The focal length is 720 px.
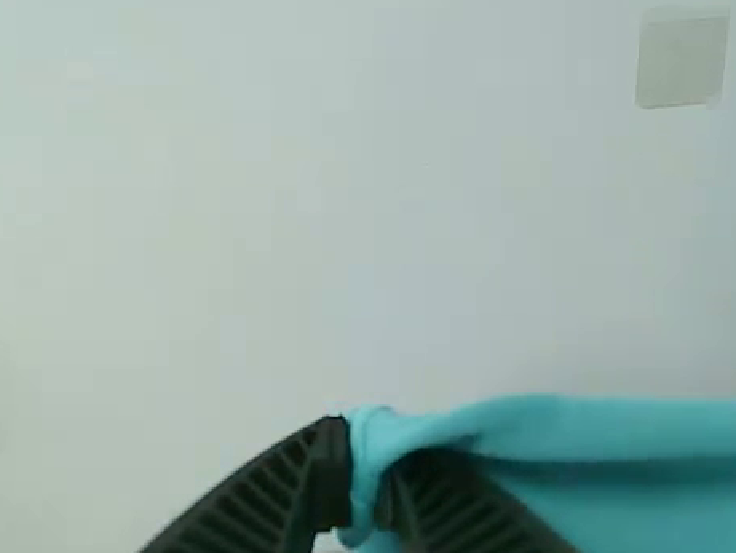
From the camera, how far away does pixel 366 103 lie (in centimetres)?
48.8

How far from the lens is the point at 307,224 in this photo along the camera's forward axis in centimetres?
51.5

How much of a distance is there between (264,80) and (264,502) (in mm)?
411

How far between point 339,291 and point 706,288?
0.276 metres

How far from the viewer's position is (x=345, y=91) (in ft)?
1.589

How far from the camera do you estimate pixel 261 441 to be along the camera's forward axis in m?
0.579

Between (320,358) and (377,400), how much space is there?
58mm

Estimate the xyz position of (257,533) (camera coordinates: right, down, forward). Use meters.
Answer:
(-0.015, 0.035, 0.099)

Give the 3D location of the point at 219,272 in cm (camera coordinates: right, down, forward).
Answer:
(-10.7, -0.3, 52.7)

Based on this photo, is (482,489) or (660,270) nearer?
(482,489)

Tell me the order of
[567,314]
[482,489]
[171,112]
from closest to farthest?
1. [482,489]
2. [171,112]
3. [567,314]

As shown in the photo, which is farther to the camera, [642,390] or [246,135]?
[642,390]

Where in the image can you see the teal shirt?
(656, 491)

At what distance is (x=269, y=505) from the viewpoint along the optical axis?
10.4cm

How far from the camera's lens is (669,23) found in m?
0.475

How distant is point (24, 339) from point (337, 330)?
0.230 m

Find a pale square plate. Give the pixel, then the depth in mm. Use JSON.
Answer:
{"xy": [682, 55], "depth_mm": 481}

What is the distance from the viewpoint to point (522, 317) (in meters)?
0.543

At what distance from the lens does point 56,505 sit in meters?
0.599
